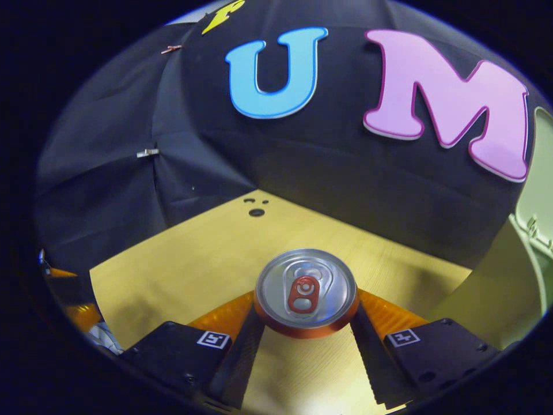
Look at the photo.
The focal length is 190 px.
**Find the depth of the black cloth wall @ <310, 167>. Report lengths in centimeters. Round it.**
48cm

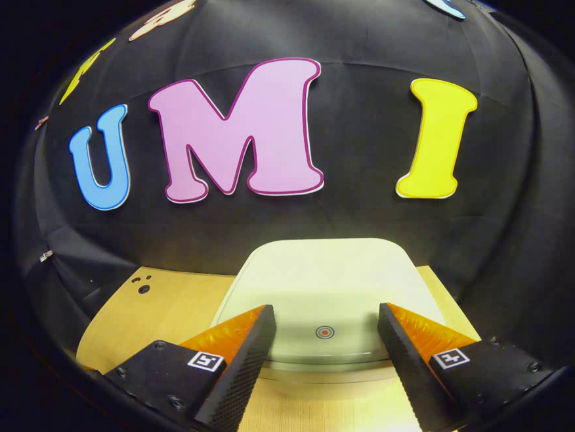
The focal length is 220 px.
**Find the depth of the flat rounded lid @ <323, 292>. Report lengths in centimeters. Round it.**
18cm

